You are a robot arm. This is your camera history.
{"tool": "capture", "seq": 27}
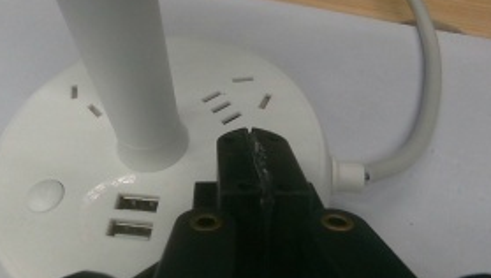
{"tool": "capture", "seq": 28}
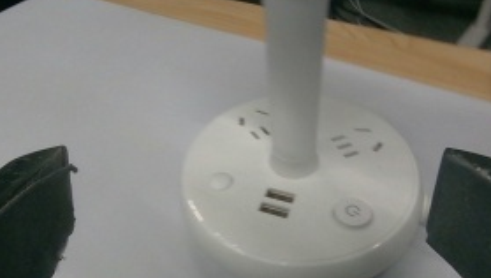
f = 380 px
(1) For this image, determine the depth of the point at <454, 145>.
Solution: 0.236m
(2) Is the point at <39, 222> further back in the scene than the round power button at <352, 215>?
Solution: no
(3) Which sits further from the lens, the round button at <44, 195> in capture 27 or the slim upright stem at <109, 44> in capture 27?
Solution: the round button
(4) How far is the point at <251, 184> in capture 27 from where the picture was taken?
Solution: 0.080m
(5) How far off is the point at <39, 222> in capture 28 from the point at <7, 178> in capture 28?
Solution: 0.010m
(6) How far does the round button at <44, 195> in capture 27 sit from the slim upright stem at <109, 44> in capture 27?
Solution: 0.060m
